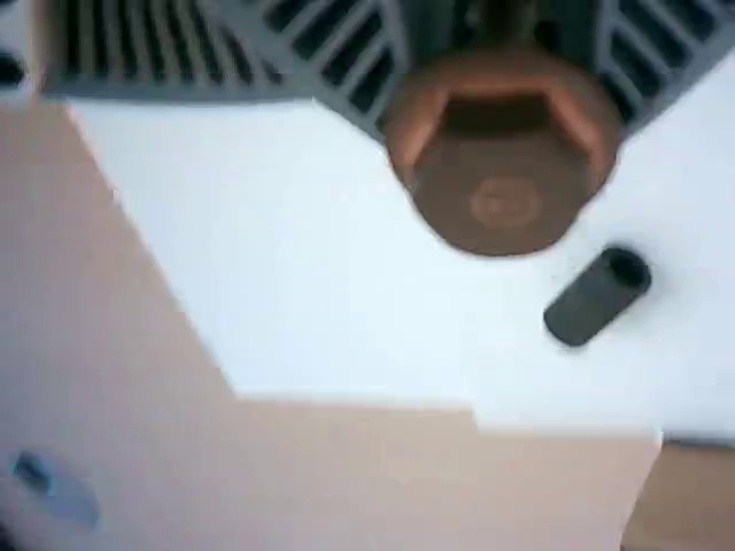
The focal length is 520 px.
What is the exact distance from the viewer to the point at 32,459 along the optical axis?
220 millimetres

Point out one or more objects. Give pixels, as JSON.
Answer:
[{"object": "sleeve", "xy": [598, 295]}]

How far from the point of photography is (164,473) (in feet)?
0.78

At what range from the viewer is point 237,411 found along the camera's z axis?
0.26m

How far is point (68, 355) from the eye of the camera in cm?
25.4

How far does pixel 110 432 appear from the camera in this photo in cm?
24.1

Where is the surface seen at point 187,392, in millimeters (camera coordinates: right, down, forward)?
(-91, 59, 263)

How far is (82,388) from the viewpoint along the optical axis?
0.813 feet

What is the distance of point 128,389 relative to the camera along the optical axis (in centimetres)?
25.5

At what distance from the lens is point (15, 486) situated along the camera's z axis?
0.21m

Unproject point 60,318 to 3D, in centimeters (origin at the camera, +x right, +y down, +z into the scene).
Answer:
(-15.3, 2.1, 26.0)
